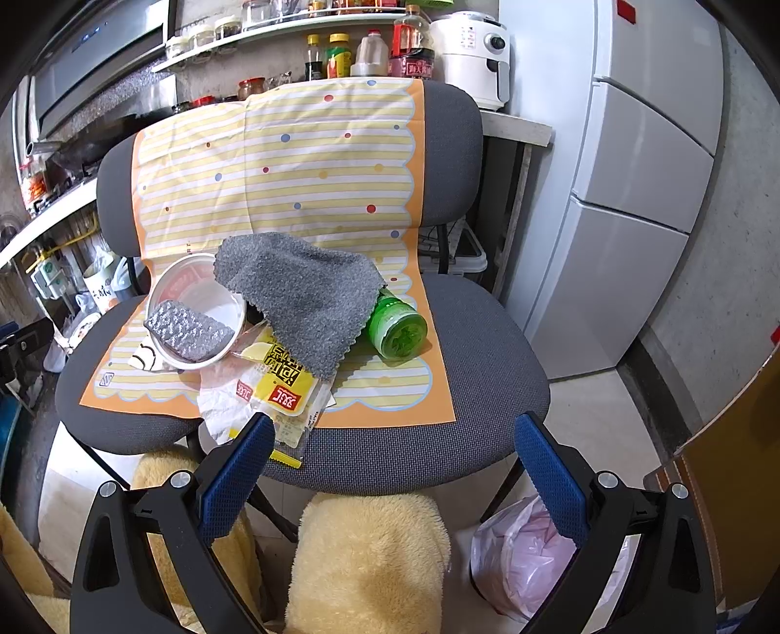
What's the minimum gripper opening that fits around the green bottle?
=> It's about 7.7 centimeters across.
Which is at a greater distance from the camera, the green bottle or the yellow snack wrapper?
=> It would be the green bottle.
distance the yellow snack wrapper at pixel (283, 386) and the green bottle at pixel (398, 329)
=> Roughly 14.1 centimeters.
